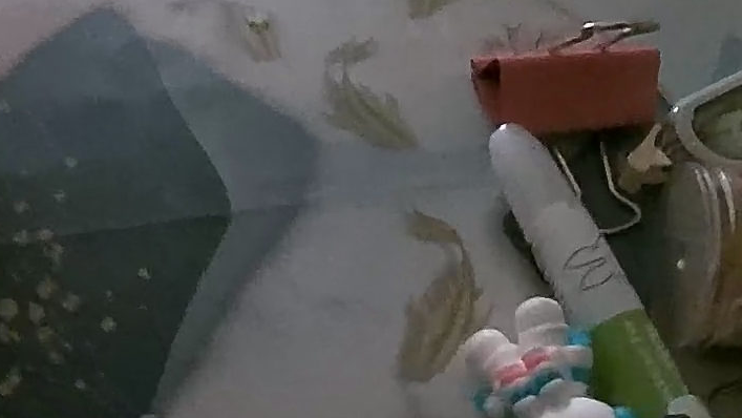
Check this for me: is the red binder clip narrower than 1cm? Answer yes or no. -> No
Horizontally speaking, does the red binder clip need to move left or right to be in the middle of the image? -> Left
